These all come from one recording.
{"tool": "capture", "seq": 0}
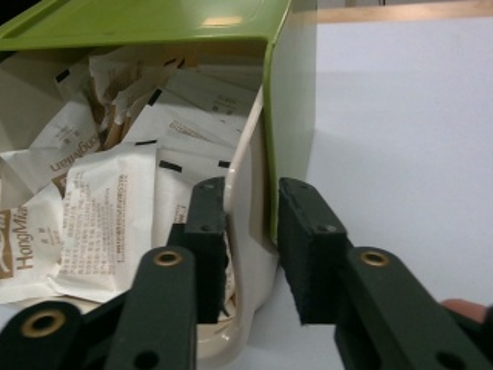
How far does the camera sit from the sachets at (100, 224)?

13.8 cm

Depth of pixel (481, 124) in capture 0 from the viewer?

24.4 cm

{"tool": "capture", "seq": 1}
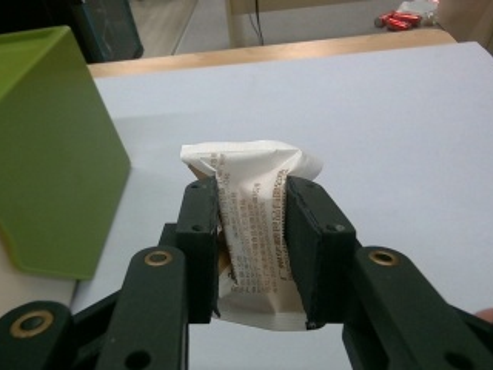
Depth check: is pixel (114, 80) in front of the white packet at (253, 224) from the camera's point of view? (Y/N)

N

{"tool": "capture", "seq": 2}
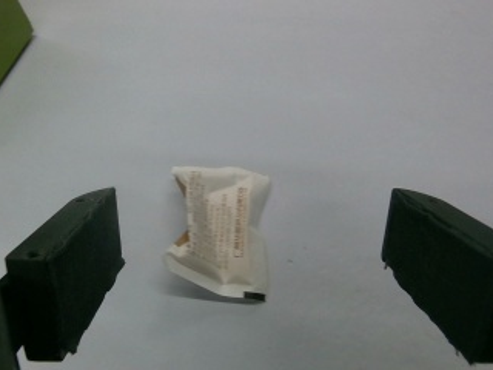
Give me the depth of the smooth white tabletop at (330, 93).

21.8 cm

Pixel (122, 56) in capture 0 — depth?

18.1 cm

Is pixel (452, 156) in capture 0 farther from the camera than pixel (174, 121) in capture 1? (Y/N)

N

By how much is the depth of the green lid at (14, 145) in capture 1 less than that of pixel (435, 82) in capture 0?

12.5 cm

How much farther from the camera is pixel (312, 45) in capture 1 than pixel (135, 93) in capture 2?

25.7 cm

